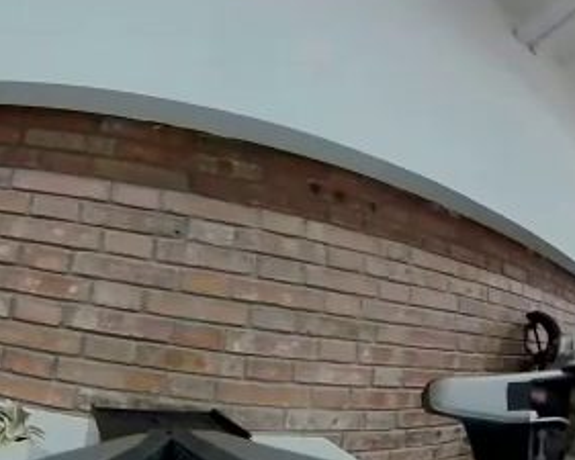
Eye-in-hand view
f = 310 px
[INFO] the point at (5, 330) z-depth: 42.8 cm
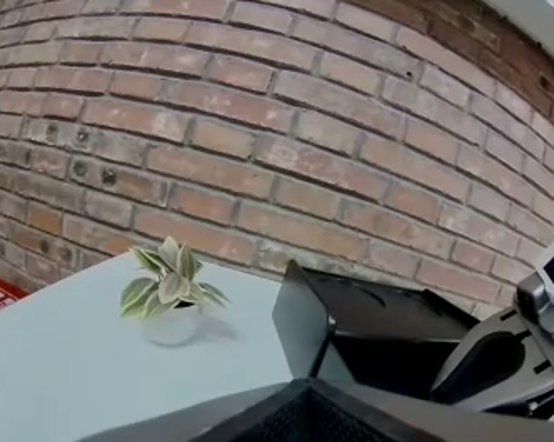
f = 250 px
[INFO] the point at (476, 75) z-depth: 38.9 cm
